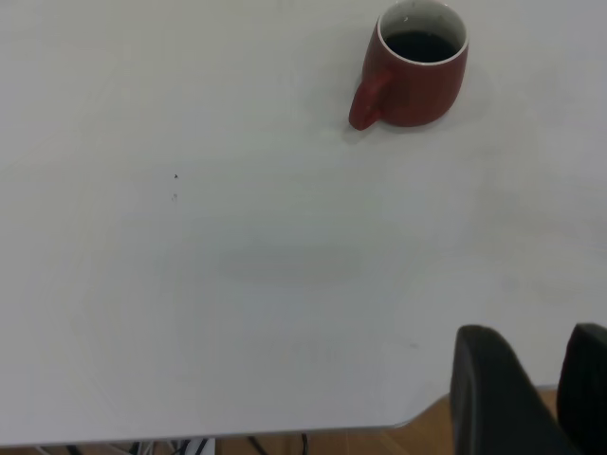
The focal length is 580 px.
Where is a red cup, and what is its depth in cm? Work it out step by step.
Pixel: (417, 71)
Opposite edges: (365, 56), (461, 83)
Size in pixels = √((461 - 365)² + (83 - 56)²) = 100 px
Real size ≈ 9.0 cm
Depth = focal length × real size / size in pixels = 580 × 9.0 / 100 = 52.2 cm
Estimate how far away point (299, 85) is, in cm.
59.6
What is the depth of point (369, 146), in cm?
56.3
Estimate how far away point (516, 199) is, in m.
0.536
